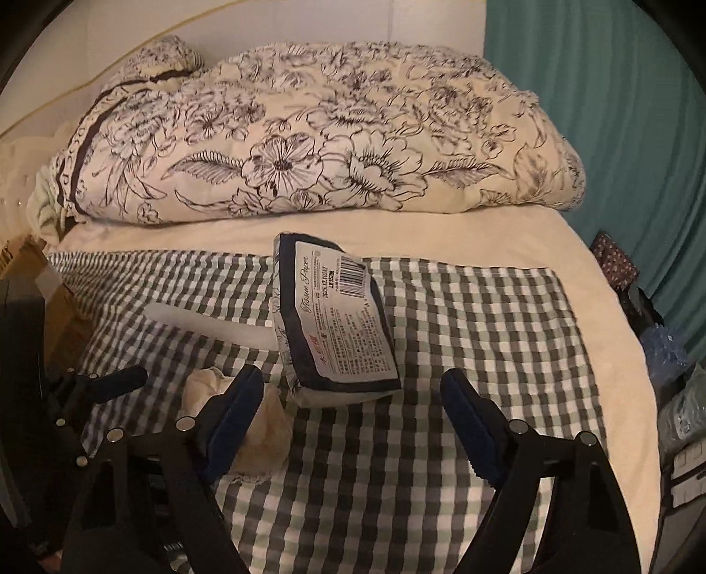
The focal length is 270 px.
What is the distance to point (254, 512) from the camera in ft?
0.422

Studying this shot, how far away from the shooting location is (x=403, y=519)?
0.125m

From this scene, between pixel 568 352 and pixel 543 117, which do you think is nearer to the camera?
pixel 568 352

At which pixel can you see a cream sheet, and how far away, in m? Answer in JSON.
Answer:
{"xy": [441, 234], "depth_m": 0.321}

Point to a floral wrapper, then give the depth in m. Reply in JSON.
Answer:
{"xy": [340, 318], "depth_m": 0.179}

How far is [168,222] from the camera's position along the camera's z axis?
14.71 inches

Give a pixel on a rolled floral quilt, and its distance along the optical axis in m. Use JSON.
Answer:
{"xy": [309, 146], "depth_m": 0.302}

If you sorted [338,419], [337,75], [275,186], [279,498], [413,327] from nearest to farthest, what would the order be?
[279,498]
[338,419]
[413,327]
[275,186]
[337,75]

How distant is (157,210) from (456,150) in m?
0.445

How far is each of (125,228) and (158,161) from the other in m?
0.188

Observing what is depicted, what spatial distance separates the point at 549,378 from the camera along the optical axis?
0.589ft

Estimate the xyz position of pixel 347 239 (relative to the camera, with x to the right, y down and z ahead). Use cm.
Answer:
(-0.6, -6.8, 31.5)

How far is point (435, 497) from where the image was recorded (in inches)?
5.23

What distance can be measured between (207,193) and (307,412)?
307 mm

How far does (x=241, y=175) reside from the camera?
0.304 meters

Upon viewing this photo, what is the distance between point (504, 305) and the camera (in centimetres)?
22.9

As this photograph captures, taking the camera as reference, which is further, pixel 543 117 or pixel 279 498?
pixel 543 117

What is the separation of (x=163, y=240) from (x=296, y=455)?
365 mm

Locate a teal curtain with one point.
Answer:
(618,111)

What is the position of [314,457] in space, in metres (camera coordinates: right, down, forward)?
(-0.026, 0.108, 0.160)

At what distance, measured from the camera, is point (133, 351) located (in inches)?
8.21
